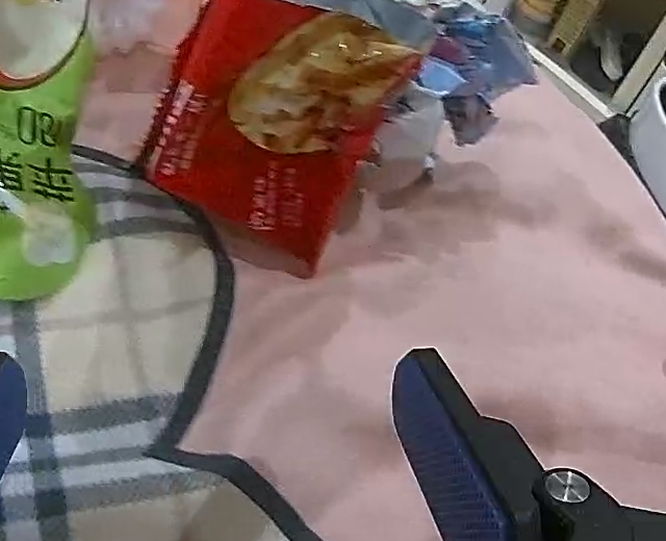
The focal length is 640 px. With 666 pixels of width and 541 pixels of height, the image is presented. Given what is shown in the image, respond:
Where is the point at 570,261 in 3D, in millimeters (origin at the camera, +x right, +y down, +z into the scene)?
(92, -1, 236)

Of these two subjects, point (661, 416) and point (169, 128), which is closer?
point (169, 128)

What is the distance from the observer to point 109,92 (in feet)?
0.642

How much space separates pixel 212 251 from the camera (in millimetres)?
172

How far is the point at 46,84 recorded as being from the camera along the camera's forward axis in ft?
0.492

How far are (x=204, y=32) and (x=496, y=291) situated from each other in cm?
12.8

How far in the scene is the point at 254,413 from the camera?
0.488 feet

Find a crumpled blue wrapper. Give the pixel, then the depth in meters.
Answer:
(474,60), 0.203 meters

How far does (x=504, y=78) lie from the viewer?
22.2 cm

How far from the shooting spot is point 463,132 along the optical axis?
214 millimetres

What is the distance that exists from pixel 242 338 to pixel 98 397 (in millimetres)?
40

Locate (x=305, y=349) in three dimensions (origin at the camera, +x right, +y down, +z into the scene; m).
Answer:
(-0.007, 0.020, 0.165)

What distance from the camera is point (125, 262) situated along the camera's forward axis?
0.158 meters

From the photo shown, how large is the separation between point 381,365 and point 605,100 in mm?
1333

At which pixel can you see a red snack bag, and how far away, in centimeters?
(286, 117), 15.8 centimeters

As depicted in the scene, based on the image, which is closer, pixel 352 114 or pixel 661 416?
pixel 352 114

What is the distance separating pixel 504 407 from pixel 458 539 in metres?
0.097

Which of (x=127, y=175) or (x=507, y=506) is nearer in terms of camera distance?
(x=507, y=506)

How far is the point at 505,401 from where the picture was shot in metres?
0.182
